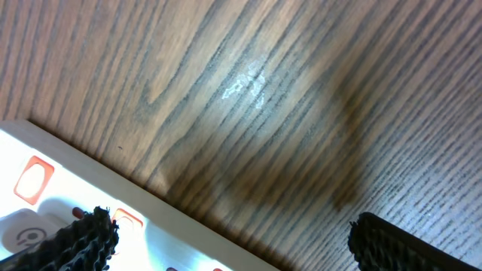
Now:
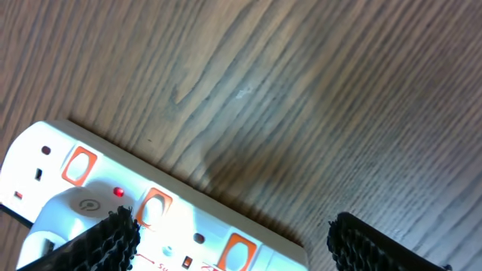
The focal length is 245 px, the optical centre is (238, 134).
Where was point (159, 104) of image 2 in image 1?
[129, 104]
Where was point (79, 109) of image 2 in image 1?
[39, 108]
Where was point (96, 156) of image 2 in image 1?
[53, 167]
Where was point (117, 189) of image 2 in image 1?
[76, 209]
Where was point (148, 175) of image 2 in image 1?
[116, 191]
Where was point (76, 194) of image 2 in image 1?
[17, 221]
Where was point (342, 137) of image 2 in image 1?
[358, 151]
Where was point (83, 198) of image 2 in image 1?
[25, 227]
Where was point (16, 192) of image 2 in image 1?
out of view
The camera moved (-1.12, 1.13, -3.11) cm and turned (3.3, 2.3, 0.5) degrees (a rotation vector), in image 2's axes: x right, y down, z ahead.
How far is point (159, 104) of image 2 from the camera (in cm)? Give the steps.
Match in image 1: (129, 104)
Lens distortion: small
With the camera's turn undone = (129, 104) rotated by (-3.3, -2.3, -0.5) degrees = (117, 119)
Parallax in x = 117 − 159 = -42 px
Pixels from centre = 117 − 238 = -121 px
Depth = (focal length × move right − pixels from centre × move ahead) ÷ parallax = (245 × (-1.12) − (-121) × (-3.11)) ÷ (-42) = (-274.4 − 376.31) ÷ (-42) = -650.71 ÷ (-42) = 15.5 cm
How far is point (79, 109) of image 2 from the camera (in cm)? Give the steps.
Match in image 1: (39, 108)
Lens distortion: small
With the camera's turn undone = (39, 108) rotated by (-3.3, -2.3, -0.5) degrees = (23, 123)
Parallax in x = 23 − 79 = -56 px
Pixels from centre = 23 − 238 = -215 px
Depth = (focal length × move right − pixels from centre × move ahead) ÷ parallax = (245 × (-1.12) − (-215) × (-3.11)) ÷ (-56) = (-274.4 − 668.65) ÷ (-56) = -943.05 ÷ (-56) = 16.8 cm
